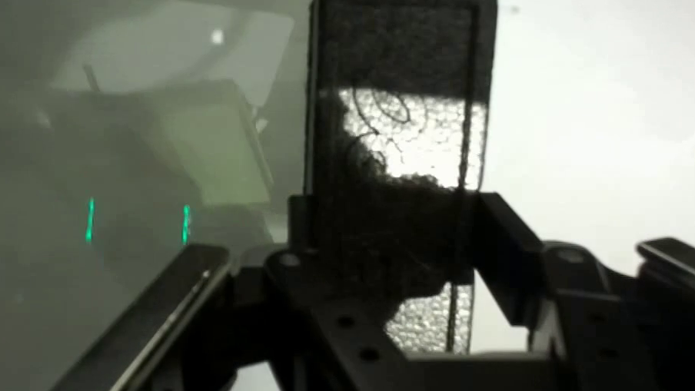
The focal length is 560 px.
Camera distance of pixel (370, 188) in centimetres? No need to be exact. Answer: Somewhere near 17 centimetres.
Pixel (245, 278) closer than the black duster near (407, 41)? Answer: Yep
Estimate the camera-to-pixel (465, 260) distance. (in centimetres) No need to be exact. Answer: That's 17 centimetres.
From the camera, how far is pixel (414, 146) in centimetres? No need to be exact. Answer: The camera is 17 centimetres from pixel (414, 146).
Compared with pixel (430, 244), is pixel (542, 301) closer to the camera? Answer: Yep
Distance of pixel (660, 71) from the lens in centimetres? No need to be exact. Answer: Pixel (660, 71) sits about 40 centimetres away.
